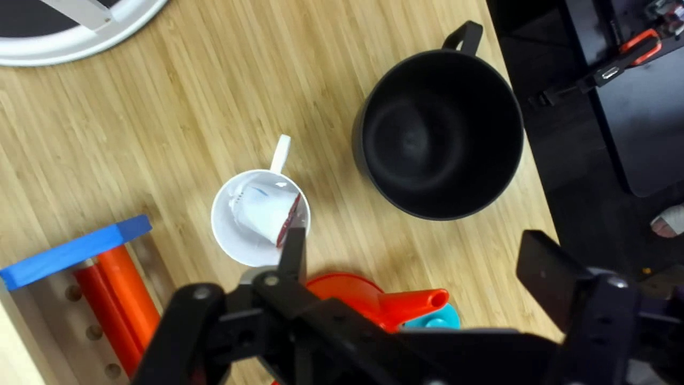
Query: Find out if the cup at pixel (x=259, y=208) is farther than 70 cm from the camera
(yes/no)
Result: No
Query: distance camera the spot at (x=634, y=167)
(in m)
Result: 0.505 m
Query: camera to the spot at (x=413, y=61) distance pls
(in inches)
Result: 11.7 in
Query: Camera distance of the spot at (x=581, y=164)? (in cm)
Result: 137.2 cm
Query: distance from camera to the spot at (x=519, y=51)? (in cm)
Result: 128.7 cm
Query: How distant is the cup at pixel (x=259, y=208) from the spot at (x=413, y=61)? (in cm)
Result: 16.8 cm
